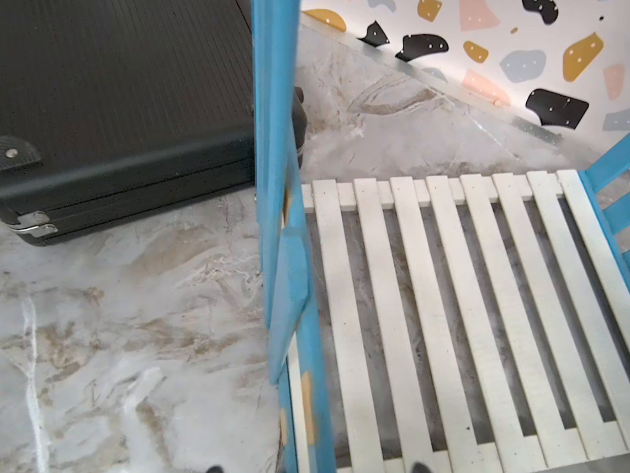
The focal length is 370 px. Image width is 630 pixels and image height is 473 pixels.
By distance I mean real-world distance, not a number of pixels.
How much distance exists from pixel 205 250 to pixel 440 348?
18.1 cm

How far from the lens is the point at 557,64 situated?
0.356 metres

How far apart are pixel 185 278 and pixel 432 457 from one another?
0.649 feet

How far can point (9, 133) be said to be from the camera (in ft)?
0.746

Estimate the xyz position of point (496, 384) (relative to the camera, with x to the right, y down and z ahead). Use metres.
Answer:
(0.122, 0.094, 0.240)

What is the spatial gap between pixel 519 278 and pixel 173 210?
0.274 meters

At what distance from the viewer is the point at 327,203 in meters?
0.295

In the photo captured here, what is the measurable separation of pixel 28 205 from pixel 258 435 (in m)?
0.190

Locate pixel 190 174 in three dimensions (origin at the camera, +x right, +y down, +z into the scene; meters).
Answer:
(-0.085, -0.038, 0.259)

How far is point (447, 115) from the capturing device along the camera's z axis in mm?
363

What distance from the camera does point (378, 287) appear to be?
0.869 ft

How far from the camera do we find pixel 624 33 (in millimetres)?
318

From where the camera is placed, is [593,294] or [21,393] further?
[593,294]

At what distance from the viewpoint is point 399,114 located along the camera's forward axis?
0.359m

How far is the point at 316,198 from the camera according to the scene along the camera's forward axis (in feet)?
0.972

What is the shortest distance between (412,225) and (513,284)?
86mm

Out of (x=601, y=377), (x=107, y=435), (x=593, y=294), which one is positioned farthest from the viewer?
(x=593, y=294)

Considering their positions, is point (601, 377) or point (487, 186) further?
point (487, 186)

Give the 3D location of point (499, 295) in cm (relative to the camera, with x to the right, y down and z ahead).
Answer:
(13.7, 4.2, 27.2)

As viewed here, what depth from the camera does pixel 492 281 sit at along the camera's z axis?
0.277 m

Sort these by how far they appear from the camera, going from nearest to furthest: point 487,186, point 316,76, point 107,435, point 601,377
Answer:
point 107,435 < point 601,377 < point 487,186 < point 316,76

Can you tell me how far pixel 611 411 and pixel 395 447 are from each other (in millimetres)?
159
